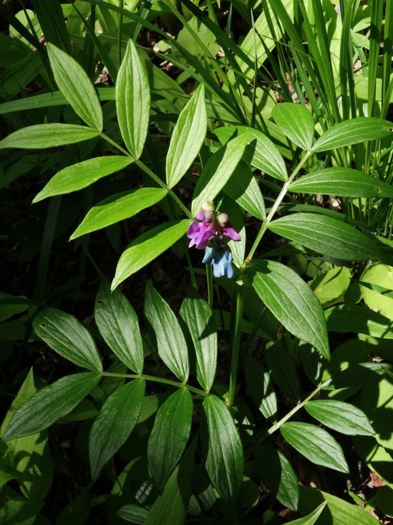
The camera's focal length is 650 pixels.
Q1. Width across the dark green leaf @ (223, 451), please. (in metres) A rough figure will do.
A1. I'd put it at 0.02 m.

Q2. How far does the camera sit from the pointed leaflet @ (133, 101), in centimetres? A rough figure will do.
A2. Roughly 29 cm from the viewpoint.

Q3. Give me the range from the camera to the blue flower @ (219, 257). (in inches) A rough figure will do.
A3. I'd say 11 in.

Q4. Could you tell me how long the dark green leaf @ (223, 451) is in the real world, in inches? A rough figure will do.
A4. It's 2 in long.

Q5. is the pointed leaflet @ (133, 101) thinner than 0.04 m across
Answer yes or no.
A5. yes

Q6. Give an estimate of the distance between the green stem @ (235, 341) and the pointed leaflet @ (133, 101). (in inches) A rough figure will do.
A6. My estimate is 5 in.

